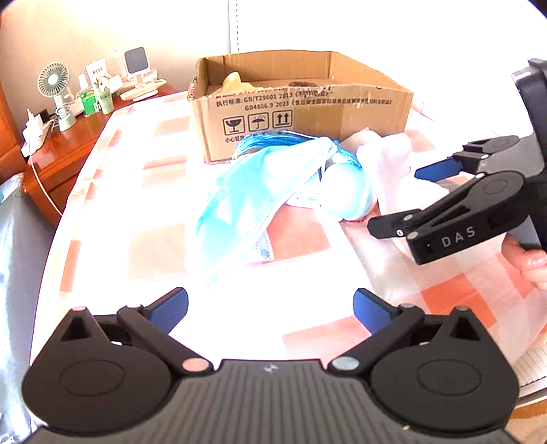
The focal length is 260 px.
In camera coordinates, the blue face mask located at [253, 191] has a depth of 20.1 cm.
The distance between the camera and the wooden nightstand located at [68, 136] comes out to 47.0 cm.
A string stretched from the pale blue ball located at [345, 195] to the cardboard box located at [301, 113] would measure 10.9 cm.
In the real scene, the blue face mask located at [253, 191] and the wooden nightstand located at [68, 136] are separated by 60.8 cm, point to point.
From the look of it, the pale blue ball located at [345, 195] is 17.9 cm from the camera.
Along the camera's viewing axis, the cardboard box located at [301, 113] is 23.5 cm out.
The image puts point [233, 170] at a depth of 19.4 cm.
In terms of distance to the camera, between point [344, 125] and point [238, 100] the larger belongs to point [344, 125].
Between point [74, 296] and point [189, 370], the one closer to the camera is point [189, 370].
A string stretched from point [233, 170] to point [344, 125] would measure 14.3 cm.
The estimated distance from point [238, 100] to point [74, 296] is 22.5 cm.
